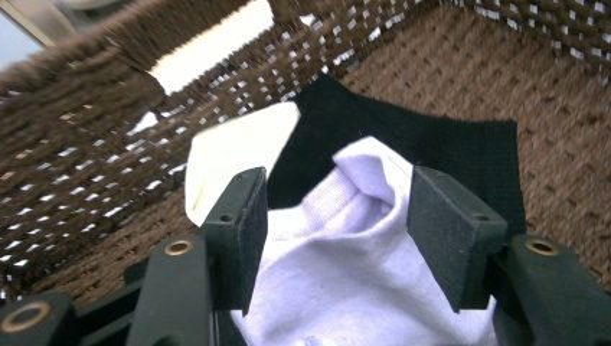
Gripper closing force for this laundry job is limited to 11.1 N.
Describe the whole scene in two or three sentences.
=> A brown woven basket holds a few pieces of fabric, including a black one and a pale white or lavender one with a raised fold. A smaller cream-coloured piece lies to the left, against the side of the basket. Two dark gripper fingers reach in from the bottom of the view, on either side of the pale fabric.
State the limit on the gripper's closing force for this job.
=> The gripper's closing force is limited to 11.1 N.
Can you tell how far the basket wall at pixel (87, 144) is from the camera? Reply in plain English.
=> From where the picture was taken, the basket wall at pixel (87, 144) is about 0.171m away.
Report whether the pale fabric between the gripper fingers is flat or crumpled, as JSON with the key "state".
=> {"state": "crumpled"}
What is the distance between the camera and the spot at (421, 224)? Reply in plain English.
=> The spot at (421, 224) appears at a camera distance of 0.092m.
Compute the depth of the spot at (26, 277) in camera coordinates. Reply in plain English.
=> The distance between the lens and the spot at (26, 277) is 0.204m.
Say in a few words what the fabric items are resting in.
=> A brown woven basket
what is the distance from camera to the black cloth at pixel (446, 144) minus the distance to the white cloth at pixel (339, 244)
Reply in plain English.
=> Behind the white cloth at pixel (339, 244), at a greater camera distance, sits the black cloth at pixel (446, 144), by 0.062m.
